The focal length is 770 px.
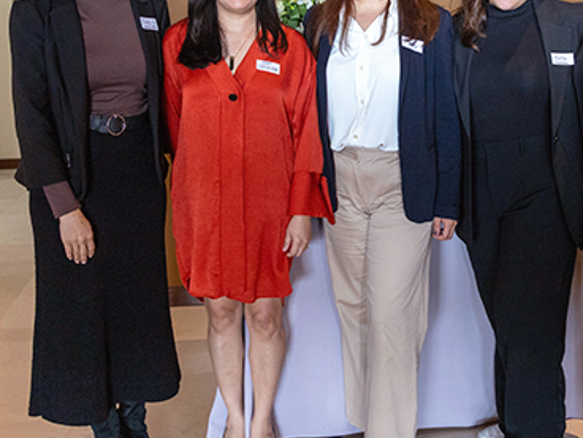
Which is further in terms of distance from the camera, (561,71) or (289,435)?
(289,435)

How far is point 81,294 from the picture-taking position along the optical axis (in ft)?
7.50

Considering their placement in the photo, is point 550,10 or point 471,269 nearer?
point 550,10

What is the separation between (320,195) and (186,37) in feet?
1.99

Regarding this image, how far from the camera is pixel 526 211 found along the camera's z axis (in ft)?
7.23

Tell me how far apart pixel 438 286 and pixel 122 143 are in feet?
3.80

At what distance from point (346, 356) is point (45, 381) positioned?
91cm

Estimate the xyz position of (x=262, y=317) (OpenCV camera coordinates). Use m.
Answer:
(-0.09, 0.31, 2.46)

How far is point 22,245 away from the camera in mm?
5154

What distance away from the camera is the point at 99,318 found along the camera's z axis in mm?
2316

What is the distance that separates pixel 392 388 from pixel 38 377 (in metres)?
1.05

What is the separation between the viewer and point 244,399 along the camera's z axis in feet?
8.64

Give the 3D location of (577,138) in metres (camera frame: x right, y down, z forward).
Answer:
(0.82, -0.23, 2.13)

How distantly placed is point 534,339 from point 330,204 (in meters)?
0.76

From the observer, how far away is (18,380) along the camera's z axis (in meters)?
3.38

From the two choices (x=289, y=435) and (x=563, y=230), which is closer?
(x=563, y=230)

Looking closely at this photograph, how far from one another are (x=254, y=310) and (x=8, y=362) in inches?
62.5

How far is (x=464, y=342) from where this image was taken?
2.68 meters

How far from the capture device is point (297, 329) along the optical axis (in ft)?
8.71

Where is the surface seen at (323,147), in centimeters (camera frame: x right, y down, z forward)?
(10, -21, 224)

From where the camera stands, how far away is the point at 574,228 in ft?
7.23
